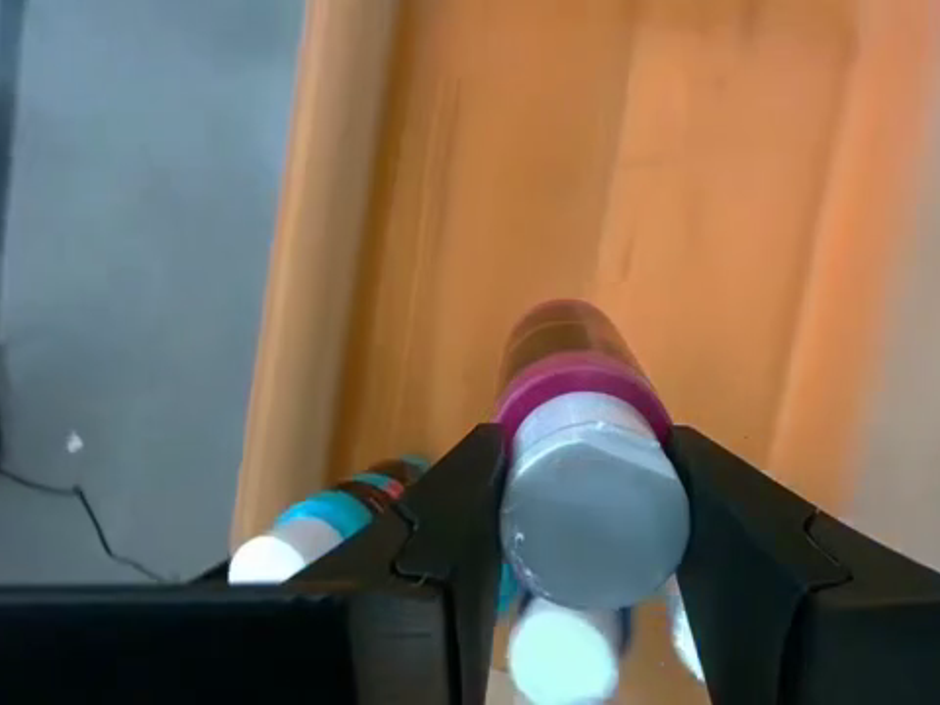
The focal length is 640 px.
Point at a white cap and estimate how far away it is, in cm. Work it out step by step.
Position in the image: (566, 639)
Edge pixels: (507, 647), (618, 661)
Apparent size = sqrt((618 - 507)**2 + (661 - 647)**2) = 112 px
Actual size ~ 2.7 cm
Distance = focal length * actual size / apparent size = 640 * 2.7 / 112 = 15.4 cm
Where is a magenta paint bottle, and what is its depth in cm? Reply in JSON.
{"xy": [596, 508], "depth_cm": 8.6}
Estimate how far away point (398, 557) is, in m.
0.064
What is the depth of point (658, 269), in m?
0.244
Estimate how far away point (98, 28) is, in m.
1.286
